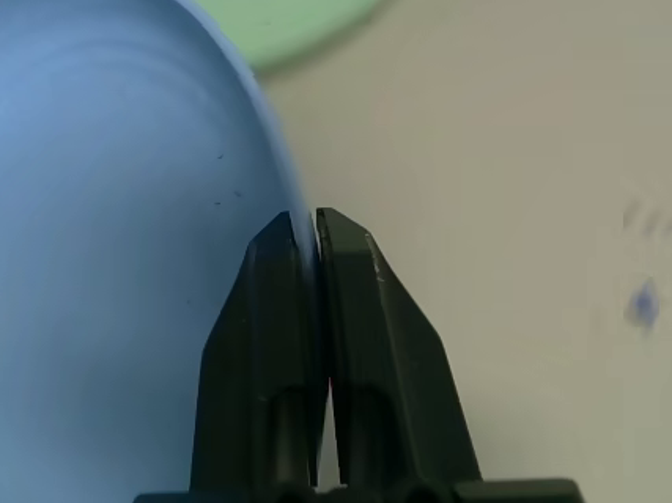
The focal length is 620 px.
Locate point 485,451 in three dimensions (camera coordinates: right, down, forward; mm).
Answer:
(39, 53, 174)

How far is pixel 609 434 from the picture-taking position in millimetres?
171

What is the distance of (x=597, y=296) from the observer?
18.2cm

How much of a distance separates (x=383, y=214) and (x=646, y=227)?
0.245 ft

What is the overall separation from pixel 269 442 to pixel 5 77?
0.475 ft

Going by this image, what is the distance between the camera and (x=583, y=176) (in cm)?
19.5

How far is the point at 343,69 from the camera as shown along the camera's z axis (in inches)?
8.73

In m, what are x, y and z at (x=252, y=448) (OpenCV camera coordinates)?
(-0.010, 0.024, 0.077)

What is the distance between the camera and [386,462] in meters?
0.081

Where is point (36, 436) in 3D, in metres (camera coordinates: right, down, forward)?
(-0.085, 0.053, 0.171)

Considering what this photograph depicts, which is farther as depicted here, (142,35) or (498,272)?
(498,272)

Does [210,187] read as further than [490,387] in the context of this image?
No

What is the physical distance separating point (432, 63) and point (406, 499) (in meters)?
0.177

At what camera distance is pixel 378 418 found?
84mm

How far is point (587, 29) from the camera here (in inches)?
8.18

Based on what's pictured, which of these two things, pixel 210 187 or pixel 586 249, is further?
pixel 586 249

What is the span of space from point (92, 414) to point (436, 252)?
11.1cm

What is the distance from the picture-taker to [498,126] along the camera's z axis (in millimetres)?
205

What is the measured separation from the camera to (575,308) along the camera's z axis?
0.182 meters

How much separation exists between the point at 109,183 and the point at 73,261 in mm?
26

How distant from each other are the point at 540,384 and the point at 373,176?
80mm
